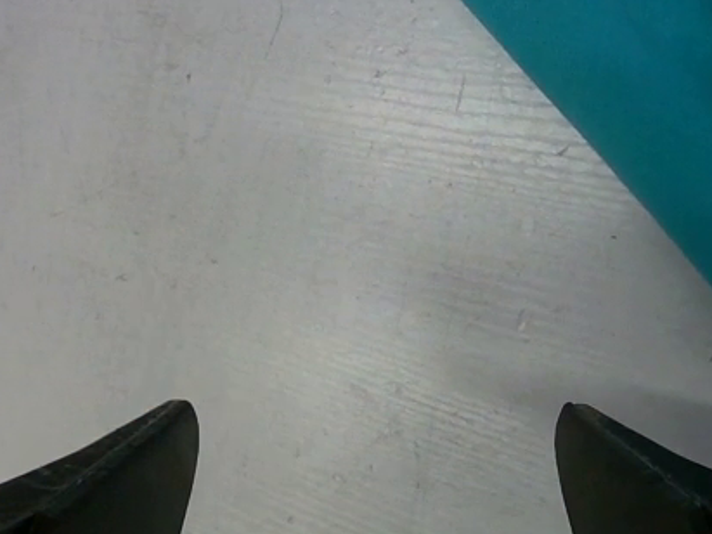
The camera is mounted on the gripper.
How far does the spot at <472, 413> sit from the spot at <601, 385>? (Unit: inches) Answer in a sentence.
The direct distance between the spot at <601, 385> and the spot at <472, 413> works out to 1.6 inches.
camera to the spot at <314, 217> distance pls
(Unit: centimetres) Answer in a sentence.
The camera is separated from the spot at <314, 217> by 23.2 centimetres.
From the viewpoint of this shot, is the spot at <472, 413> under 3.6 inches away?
Nope.
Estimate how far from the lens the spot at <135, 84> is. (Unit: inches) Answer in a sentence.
The z-distance from the camera to the spot at <135, 84> is 10.1 inches.
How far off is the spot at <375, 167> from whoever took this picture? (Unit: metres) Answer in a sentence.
Measured from the camera, the spot at <375, 167> is 0.222 metres away.
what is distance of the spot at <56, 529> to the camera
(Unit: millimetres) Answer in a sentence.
Looking through the camera, the spot at <56, 529> is about 85 millimetres away.
